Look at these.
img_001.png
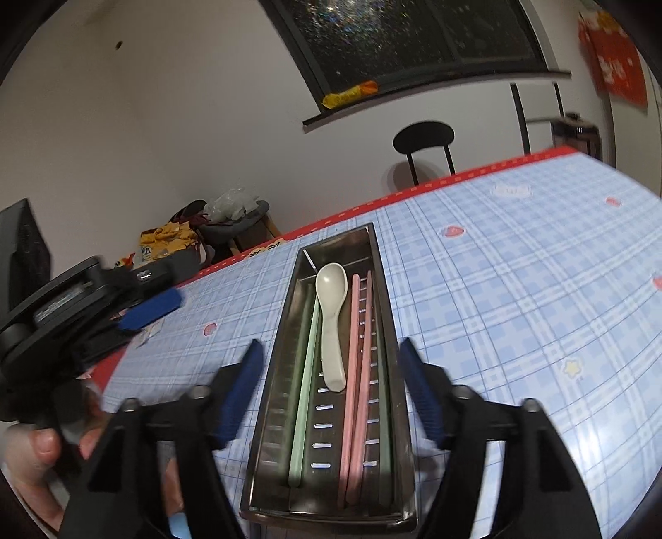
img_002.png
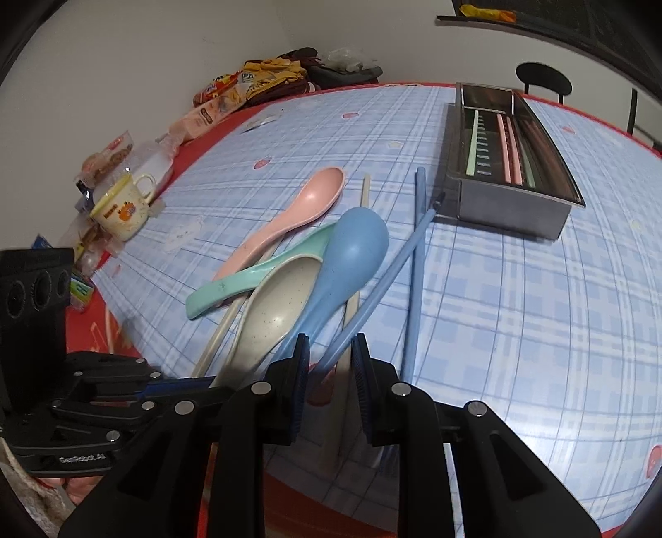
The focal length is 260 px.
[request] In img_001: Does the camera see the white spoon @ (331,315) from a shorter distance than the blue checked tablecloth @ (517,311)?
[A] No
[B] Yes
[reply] A
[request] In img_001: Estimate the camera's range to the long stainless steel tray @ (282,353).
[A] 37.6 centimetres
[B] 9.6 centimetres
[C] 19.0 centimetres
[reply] C
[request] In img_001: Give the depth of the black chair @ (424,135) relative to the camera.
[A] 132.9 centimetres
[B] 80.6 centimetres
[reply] B
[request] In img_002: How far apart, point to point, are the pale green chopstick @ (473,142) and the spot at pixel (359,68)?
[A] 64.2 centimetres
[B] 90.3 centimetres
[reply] B
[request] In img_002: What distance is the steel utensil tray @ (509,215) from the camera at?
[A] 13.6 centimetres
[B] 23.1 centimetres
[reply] A
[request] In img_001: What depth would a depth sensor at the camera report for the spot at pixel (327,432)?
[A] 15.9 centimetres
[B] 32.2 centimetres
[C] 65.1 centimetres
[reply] A
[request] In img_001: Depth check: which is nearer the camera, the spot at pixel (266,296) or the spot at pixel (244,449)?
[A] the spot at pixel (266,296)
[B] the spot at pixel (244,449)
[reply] B
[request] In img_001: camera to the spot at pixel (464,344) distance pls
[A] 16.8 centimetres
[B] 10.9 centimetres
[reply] A
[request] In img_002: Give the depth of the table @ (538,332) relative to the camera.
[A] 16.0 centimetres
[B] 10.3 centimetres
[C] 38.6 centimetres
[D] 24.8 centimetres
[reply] B
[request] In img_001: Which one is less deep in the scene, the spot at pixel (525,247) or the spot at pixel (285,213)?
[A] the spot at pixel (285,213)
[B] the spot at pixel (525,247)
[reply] B
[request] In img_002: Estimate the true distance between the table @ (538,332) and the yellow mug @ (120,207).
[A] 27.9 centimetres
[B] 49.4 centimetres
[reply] B
